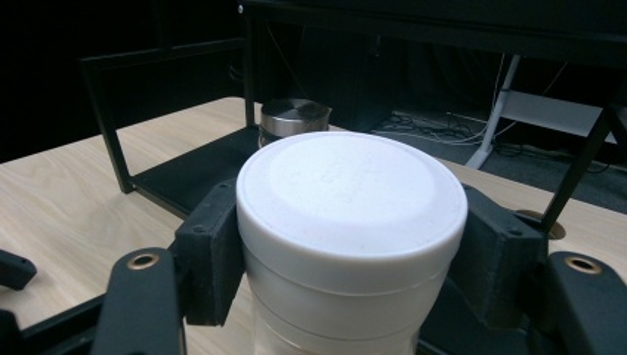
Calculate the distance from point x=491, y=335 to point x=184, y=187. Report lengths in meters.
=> 0.32m
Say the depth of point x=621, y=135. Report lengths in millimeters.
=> 224mm
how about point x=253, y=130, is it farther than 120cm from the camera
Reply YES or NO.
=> NO
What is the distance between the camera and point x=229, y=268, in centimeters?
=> 8cm
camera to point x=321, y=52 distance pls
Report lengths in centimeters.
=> 174cm
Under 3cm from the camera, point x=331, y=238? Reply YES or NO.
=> NO
